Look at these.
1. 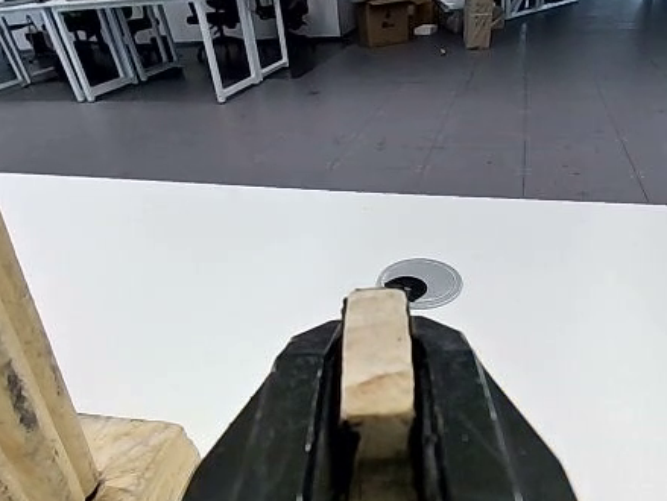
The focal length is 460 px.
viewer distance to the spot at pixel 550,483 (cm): 5
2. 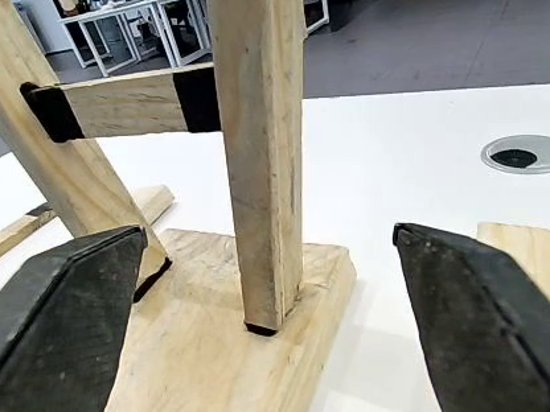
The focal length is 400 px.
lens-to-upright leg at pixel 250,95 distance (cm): 13
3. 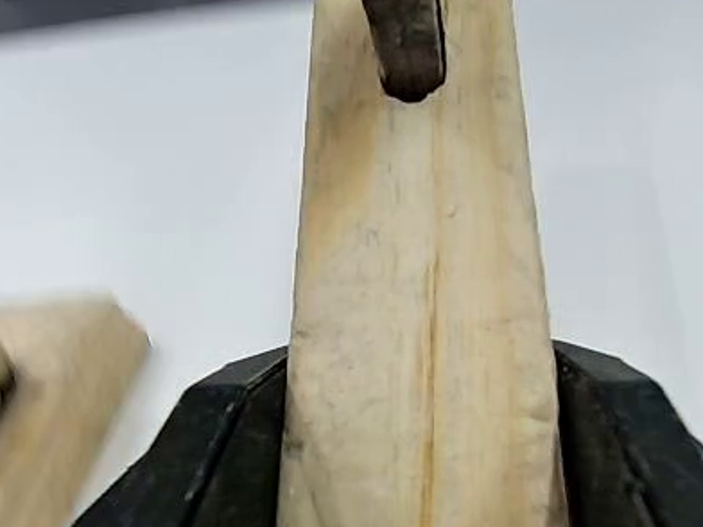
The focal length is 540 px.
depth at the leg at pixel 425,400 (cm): 7
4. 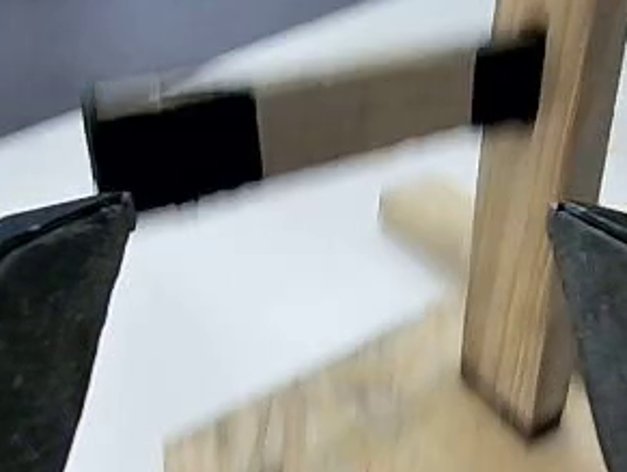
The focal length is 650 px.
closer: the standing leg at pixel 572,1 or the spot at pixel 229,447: standing leg at pixel 572,1
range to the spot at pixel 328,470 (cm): 21
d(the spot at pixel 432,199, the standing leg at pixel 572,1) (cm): 19
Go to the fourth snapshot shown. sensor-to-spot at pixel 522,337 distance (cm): 20
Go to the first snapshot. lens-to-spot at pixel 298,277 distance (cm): 32
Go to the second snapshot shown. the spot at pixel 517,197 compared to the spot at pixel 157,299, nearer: spot at pixel 157,299
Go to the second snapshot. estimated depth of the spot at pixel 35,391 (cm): 6
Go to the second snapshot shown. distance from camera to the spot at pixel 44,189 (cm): 21
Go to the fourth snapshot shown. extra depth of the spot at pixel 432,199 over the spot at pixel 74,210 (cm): 24
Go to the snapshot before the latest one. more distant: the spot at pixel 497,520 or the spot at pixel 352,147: spot at pixel 352,147
